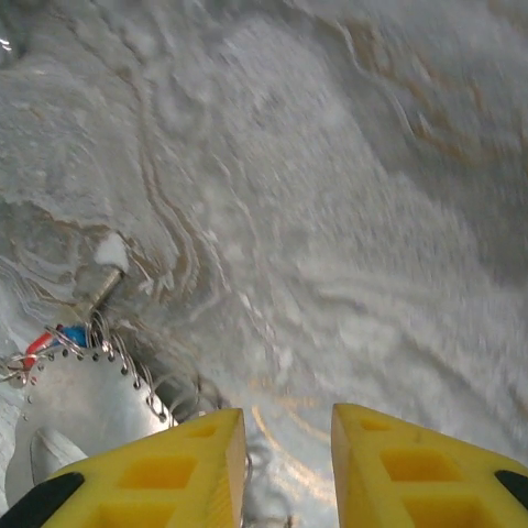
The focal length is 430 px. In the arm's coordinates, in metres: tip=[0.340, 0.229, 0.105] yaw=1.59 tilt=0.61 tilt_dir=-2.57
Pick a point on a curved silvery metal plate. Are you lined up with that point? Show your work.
Curved silvery metal plate: pixel (83, 400)
Going straight down, the gripper lands at: (361, 363)
Error right in the image ≈ -0.135 m
Error up in the image ≈ -0.022 m
Image right, in the arm's axes = (cos(yaw), sin(yaw)) = (cos(1.59), sin(1.59)) = (-0.019, 1.000)
Image up, in the arm's axes = (-sin(yaw), cos(yaw)) = (-1.000, -0.019)
Move = error right * image right + error up * image up = -0.135 * (-0.019, 1.000) + (-0.022) * (-1.000, -0.019) = (0.025, -0.135) m
Goal = tip + move = (0.340, 0.229) + (0.025, -0.135) = (0.365, 0.094) m
Length of the move = sqrt(0.025^2 + (-0.135)^2) = 0.137 m
Lined up (within 0.02 m)? 0.137 >= 0.02, so no
